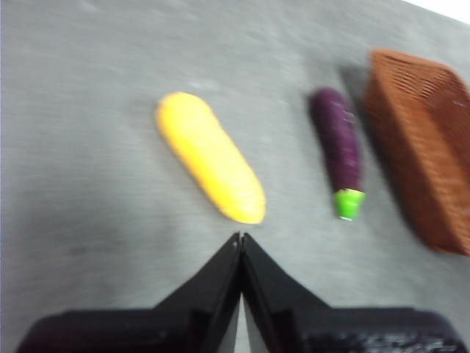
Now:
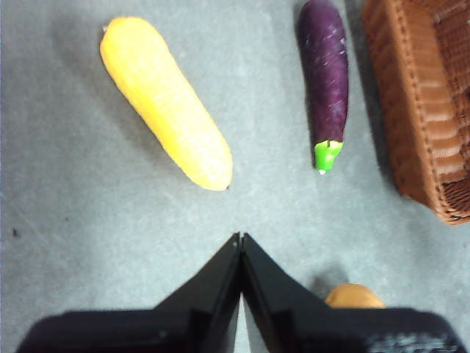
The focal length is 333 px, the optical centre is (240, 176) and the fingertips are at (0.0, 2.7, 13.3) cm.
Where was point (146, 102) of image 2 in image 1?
[191, 152]
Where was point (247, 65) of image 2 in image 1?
[271, 135]
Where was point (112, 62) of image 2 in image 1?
[165, 124]
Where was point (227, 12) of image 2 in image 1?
[254, 100]
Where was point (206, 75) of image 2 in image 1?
[240, 141]
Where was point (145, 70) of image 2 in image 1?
[193, 127]
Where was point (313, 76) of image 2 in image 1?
[325, 141]
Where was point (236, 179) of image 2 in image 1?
[267, 221]
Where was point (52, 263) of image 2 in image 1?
[99, 281]
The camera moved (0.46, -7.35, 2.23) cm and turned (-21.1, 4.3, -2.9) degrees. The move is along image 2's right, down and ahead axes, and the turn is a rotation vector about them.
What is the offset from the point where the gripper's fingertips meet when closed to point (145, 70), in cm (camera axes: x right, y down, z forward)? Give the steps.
Match in image 1: (193, 127)
Lens distortion: small
Corrected for the turn = (193, 127) rotated by (21.1, -4.3, 2.9) degrees = (165, -18)
Parallax in y = -18 - 70 = -88 px
Pixels from centre = -18 - 176 = -194 px
Depth = (focal length × move down - pixels from centre × move ahead) / parallax = (333 × (-7.35) - (-194) × 2.23) / (-88) = (-2447.55 - (-432.62)) / (-88) = -2014.93 / (-88) = 22.9 cm
Right of the camera = (x - centre x) × depth / focal length = (145 - 240) × 22.9 / 333 = -6.5 cm
Down from the camera = (y - centre y) × depth / focal length = (70 - 176) × 22.9 / 333 = -7.3 cm
Offset = (right, down, depth) - fingertips = (-6.5, -7.3, 22.9) - (0.0, 2.7, 13.3) = (-6.5, -10.0, 9.6) cm
Between the fingers? no
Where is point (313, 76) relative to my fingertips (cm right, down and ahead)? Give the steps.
Match in image 1: (325, 141)
Lens distortion: small
Corrected for the turn = (325, 141) rotated by (21.1, -4.3, 2.9) degrees = (312, 12)
Parallax in y = 12 - 76 = -64 px
Pixels from centre = 12 - 176 = -164 px
Depth = (focal length × move down - pixels from centre × move ahead) / parallax = (333 × (-7.35) - (-164) × 2.23) / (-64) = (-2447.55 - (-365.72)) / (-64) = -2081.83 / (-64) = 32.5 cm
Right of the camera = (x - centre x) × depth / focal length = (313 - 240) × 32.5 / 333 = 7.1 cm
Down from the camera = (y - centre y) × depth / focal length = (76 - 176) × 32.5 / 333 = -9.8 cm
Offset = (right, down, depth) - fingertips = (7.1, -9.8, 32.5) - (0.0, 2.7, 13.3) = (7.1, -12.5, 19.2) cm
Between the fingers? no
